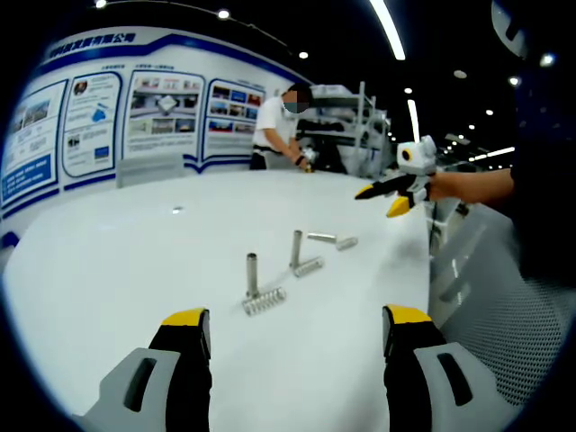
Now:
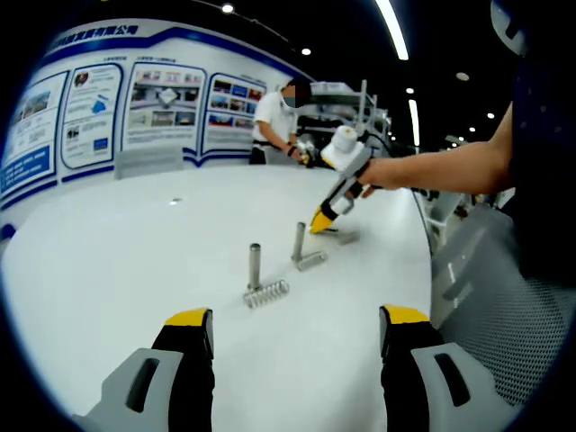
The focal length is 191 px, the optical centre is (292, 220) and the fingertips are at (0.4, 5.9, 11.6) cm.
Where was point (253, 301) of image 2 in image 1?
[251, 308]
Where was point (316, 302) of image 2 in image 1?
[313, 308]
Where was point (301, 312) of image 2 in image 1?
[297, 318]
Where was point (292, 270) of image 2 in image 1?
[290, 277]
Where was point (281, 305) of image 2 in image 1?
[280, 310]
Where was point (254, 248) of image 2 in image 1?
[250, 258]
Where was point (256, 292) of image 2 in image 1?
[255, 299]
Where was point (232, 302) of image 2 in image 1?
[231, 309]
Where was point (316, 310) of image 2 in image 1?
[312, 315]
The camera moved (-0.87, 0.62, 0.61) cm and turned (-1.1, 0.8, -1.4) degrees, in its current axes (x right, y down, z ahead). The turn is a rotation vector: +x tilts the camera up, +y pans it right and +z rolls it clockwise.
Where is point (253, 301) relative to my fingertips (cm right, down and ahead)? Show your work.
In image 1: (251, 308)
Lens distortion: small
Without the rotation = (251, 308) rotated by (1.1, -0.8, 1.4) degrees = (246, 303)
Shift in x = 246 − 253 = -7 px, too small to triangulate
Depth ≈ 18.8 cm
Right of the camera ≈ -4.2 cm
Down from the camera ≈ 8.6 cm
Offset = (right, down, depth) − fingertips = (-4.2, 8.6, 18.8) − (0.4, 5.9, 11.6) = (-4.6, 2.7, 7.2) cm
If I closed now, would that point be between the fingertips? no
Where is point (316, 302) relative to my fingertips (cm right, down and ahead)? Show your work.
In image 1: (313, 308)
Lens distortion: small
Without the rotation = (313, 308) rotated by (1.1, -0.8, 1.4) degrees = (308, 304)
Shift in x = 308 − 316 = -8 px, too small to triangulate
Depth ≈ 20.3 cm
Right of the camera ≈ 2.7 cm
Down from the camera ≈ 9.4 cm
Offset = (right, down, depth) − fingertips = (2.7, 9.4, 20.3) − (0.4, 5.9, 11.6) = (2.3, 3.5, 8.7) cm
If I closed now, would that point be between the fingertips? no
